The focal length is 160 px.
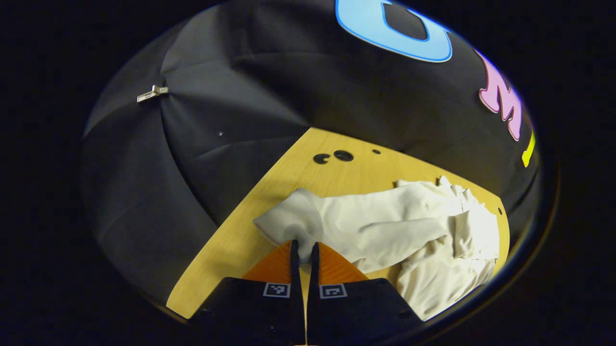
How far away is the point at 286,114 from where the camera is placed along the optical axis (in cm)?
46.8

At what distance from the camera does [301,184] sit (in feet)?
1.038

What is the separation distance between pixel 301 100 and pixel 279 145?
0.205 m

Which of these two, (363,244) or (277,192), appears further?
(277,192)

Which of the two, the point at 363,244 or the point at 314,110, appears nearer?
the point at 363,244

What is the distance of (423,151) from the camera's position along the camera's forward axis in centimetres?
41.1

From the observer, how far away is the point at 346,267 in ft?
0.286

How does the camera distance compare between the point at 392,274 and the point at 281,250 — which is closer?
the point at 281,250

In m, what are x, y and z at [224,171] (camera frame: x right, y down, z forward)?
(-0.296, -0.019, 0.497)

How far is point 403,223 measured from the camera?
202 millimetres

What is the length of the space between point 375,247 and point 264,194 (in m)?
0.220

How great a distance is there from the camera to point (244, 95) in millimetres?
381

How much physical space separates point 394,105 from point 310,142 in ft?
0.920

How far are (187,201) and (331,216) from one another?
19.49 inches

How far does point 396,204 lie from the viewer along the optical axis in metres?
0.261

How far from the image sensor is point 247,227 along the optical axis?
0.224m

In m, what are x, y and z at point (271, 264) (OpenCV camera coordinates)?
(-0.026, 0.072, 0.091)

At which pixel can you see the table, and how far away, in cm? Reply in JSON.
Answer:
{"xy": [250, 240], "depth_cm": 20.4}
